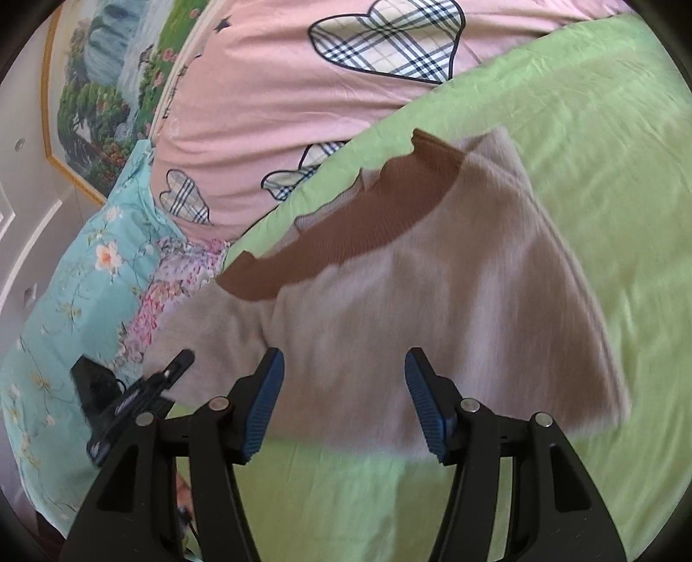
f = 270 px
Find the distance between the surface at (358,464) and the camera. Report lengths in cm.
16.4 cm.
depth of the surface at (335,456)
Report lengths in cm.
18.0 cm.
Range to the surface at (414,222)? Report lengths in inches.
8.9 in.
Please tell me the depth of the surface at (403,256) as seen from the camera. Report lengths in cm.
21.6 cm.
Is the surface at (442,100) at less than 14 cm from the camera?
No.
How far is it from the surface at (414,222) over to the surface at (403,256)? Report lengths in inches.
1.4 in.
